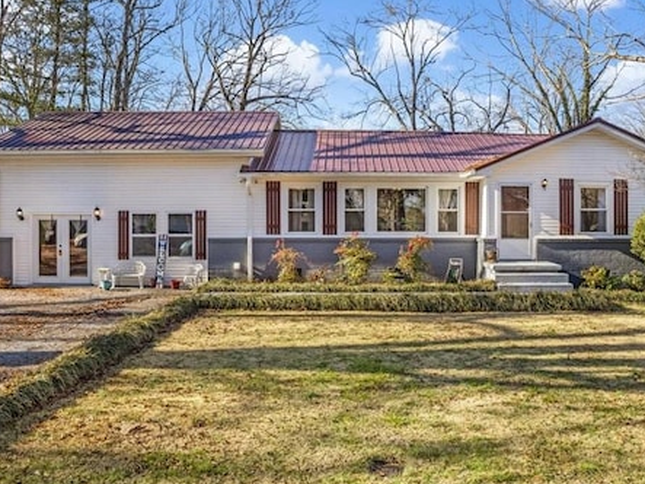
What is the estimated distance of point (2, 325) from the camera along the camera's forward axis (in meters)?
10.2

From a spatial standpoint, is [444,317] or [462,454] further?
[444,317]

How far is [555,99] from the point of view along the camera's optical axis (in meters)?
29.2

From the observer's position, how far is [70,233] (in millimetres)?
16007

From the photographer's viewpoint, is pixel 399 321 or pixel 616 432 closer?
pixel 616 432

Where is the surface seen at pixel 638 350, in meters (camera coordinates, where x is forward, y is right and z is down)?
(7.90, 4.66, 1.60)

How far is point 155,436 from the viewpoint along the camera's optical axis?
4.96m

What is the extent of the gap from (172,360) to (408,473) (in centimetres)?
443

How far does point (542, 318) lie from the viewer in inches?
418

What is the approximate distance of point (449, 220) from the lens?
1560 centimetres

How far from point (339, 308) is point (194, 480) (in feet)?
26.2

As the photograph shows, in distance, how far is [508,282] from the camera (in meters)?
13.4

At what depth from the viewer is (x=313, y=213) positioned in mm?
15620

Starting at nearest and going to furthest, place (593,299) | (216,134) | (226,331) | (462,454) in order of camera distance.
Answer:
(462,454) → (226,331) → (593,299) → (216,134)

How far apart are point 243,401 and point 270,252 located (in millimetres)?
9602

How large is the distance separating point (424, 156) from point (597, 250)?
5483 millimetres

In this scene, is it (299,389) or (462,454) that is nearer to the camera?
(462,454)

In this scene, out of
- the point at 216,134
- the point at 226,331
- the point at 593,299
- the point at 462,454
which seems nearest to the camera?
the point at 462,454

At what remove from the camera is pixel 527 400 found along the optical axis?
570cm

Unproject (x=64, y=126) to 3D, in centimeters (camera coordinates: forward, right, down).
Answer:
(1741, -770, -349)

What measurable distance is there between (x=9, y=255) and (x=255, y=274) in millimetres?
6696

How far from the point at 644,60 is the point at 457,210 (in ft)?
24.9

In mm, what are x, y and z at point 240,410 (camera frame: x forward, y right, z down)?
(5624, -790, 1651)
